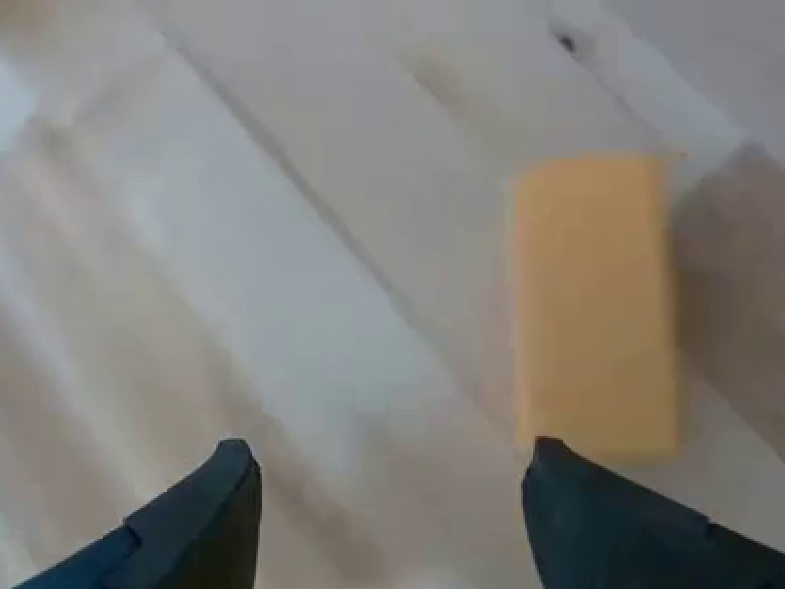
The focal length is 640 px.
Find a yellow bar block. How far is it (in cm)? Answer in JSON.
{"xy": [595, 336], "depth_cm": 13.3}
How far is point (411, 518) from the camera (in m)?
0.159
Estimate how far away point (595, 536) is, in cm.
8.1
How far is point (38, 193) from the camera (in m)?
0.196
